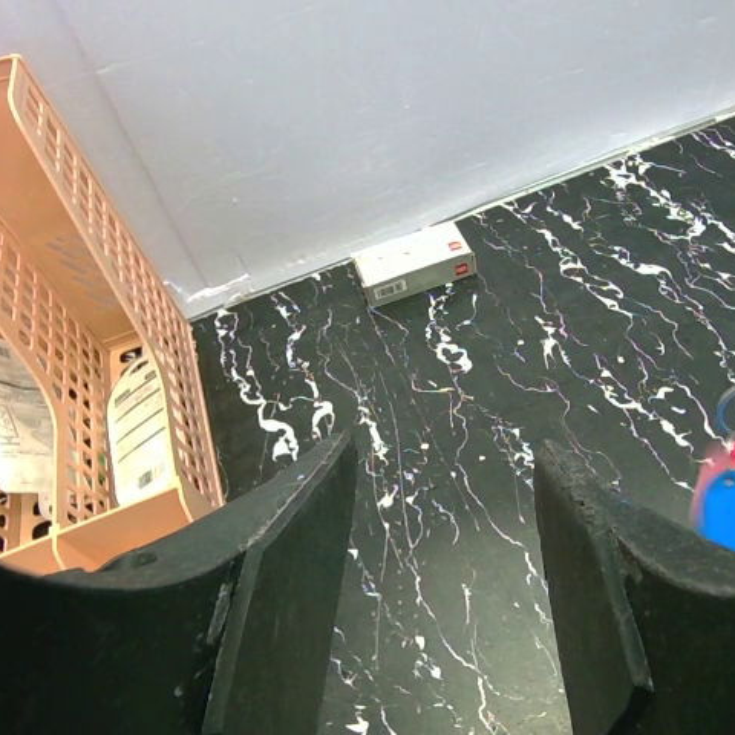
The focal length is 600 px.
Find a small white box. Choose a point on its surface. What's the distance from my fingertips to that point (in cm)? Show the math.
Where the fingertips would meet: at (442, 448), depth: about 14.9 cm
Small white box: at (397, 268), depth: about 58.9 cm
Ahead = object depth - fingertip depth = 58.9 - 14.9 = 44.0 cm
Right of the fingertips: about -4.9 cm
Down from the fingertips: about -12.0 cm
Total distance = sqrt(ahead^2 + right^2 + down^2) = sqrt(44.0^2 + (-4.9)^2 + (-12.0)^2) = 45.9 cm
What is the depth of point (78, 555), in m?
0.397
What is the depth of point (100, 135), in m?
0.505
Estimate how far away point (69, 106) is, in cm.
48.1
